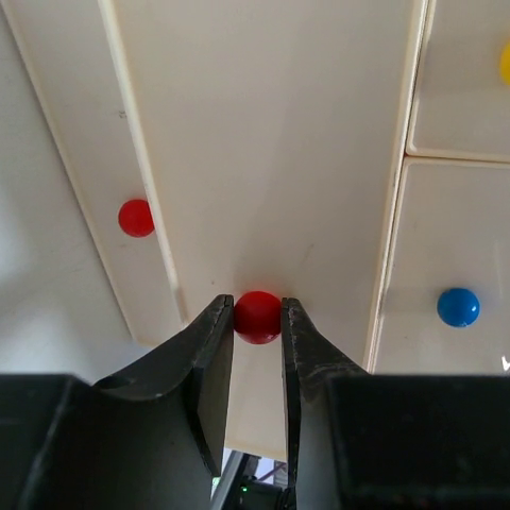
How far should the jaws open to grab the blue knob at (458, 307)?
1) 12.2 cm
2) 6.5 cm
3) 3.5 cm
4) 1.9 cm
4)
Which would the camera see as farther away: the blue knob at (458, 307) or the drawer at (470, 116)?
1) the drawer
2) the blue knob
2)
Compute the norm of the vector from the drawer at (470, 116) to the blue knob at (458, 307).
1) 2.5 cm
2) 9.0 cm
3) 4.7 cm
2)
